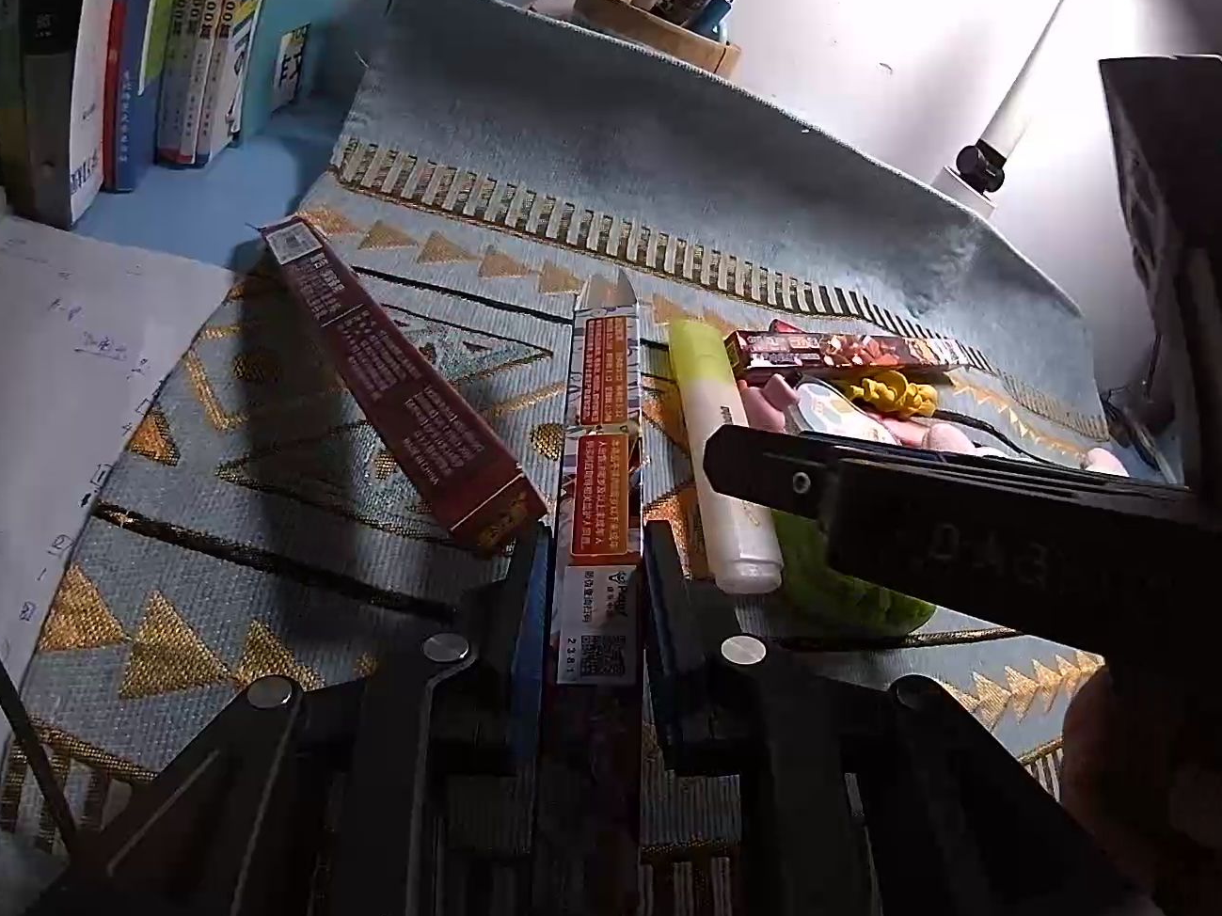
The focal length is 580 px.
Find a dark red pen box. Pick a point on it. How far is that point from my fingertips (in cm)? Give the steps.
Where the fingertips would meet: pixel (590, 542), depth ≈ 13.1 cm
Dark red pen box: pixel (468, 478), depth ≈ 12.2 cm
Ahead = object depth - fingertip depth = 12.2 - 13.1 = -0.9 cm
Right of the fingertips ≈ -2.6 cm
Down from the fingertips ≈ -1.6 cm
Distance = √(ahead² + right² + down²) = √((-0.9)² + (-2.6)² + (-1.6)²) = 3.2 cm
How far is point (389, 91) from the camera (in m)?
0.245
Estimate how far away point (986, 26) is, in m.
0.288
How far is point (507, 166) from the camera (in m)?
0.273
